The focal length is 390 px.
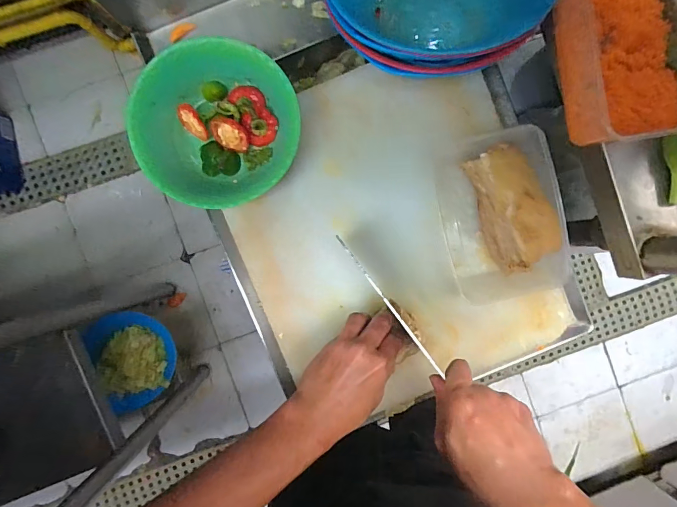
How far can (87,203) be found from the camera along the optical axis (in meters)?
1.193

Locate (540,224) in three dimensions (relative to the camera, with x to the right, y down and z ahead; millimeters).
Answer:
(204, -30, 390)

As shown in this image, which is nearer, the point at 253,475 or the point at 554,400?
the point at 253,475

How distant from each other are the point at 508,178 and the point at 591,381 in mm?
1210

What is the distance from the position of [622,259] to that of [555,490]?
24.9 cm

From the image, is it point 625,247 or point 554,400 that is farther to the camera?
point 554,400

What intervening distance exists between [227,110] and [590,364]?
1386 mm

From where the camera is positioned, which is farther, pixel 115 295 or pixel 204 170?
pixel 115 295

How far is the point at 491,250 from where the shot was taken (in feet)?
1.477

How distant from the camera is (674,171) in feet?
1.253

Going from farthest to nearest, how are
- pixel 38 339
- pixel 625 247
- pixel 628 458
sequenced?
pixel 628 458 → pixel 38 339 → pixel 625 247

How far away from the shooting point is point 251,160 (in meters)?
0.447

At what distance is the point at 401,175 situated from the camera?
463 mm

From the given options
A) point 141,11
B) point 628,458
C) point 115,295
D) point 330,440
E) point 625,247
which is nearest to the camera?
point 330,440

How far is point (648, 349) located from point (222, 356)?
4.597ft

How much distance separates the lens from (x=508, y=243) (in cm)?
41.6

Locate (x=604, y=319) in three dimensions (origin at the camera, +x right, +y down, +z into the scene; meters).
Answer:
(0.876, 0.219, 1.267)

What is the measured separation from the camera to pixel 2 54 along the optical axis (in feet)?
3.631

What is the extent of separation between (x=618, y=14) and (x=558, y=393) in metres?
1.230

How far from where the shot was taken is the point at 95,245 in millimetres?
1187

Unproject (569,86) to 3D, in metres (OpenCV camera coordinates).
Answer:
(0.227, -0.165, 0.380)

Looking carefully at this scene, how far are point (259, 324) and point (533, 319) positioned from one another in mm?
336

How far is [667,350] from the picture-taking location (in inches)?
50.25
